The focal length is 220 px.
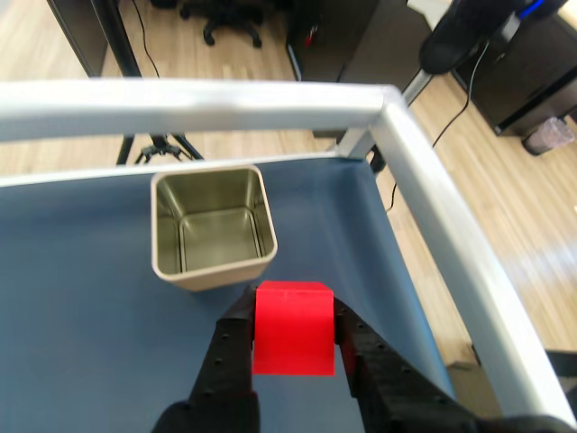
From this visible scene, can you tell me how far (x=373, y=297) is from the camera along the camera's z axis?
249 millimetres

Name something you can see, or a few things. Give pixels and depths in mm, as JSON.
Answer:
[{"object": "red cube", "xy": [292, 327], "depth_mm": 104}]

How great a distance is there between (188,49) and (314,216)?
1.387m

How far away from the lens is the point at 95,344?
0.210m

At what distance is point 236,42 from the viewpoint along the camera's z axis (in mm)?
1268

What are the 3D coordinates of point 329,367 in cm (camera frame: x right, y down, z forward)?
(2.2, 7.0, 10.3)

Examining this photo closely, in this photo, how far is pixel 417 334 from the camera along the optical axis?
238 mm

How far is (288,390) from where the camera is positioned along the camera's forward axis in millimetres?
222

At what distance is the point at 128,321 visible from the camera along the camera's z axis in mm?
221

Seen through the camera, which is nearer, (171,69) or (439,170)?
(439,170)

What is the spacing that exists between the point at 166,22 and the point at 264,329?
169.8cm

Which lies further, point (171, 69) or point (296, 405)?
point (171, 69)

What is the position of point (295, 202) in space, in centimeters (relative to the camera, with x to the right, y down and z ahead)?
(1.6, -1.6, 26.1)

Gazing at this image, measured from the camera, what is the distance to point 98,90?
16.1 centimetres

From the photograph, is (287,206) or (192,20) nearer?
(287,206)

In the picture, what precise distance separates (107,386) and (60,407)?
40 millimetres

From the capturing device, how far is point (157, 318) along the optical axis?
228mm

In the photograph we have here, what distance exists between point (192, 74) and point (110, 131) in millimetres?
1185
